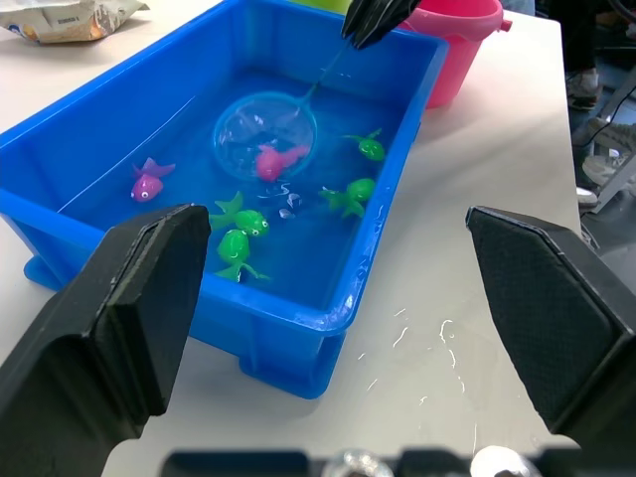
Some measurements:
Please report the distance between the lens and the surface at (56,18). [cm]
36.1
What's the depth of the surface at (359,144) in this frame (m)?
0.298
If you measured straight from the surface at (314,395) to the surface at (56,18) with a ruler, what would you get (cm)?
41.2
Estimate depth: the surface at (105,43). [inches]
16.2
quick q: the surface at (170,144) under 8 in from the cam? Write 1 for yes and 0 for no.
0
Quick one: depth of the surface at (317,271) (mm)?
223
